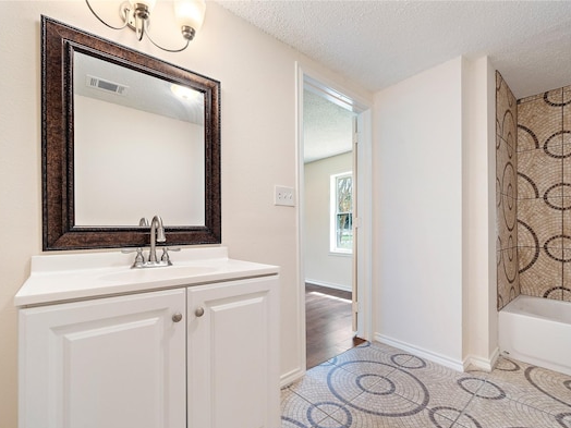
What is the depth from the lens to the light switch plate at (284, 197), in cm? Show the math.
Edge pixels: (274, 196), (295, 196)
Real size across the line of sight ≈ 13.7 cm
Size in pixels = 295 - 274 = 21 px
Focal length ≈ 280 px
Depth = focal length * real size / size in pixels = 280 * 13.7 / 21 = 182.7 cm
